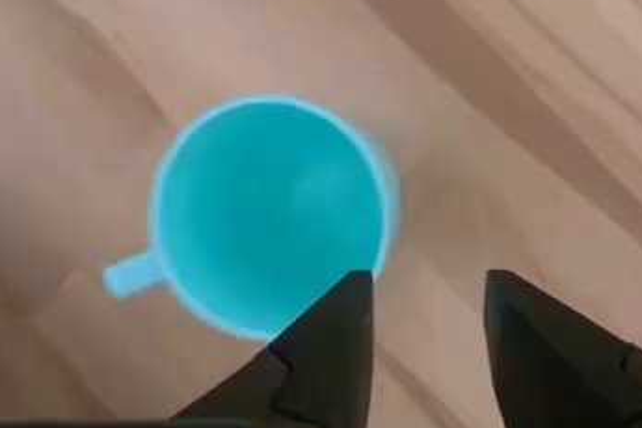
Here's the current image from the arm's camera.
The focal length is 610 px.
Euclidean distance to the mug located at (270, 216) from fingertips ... 20.1 centimeters
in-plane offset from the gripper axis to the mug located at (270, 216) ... left: 6.6 centimeters / down: 6.1 centimeters
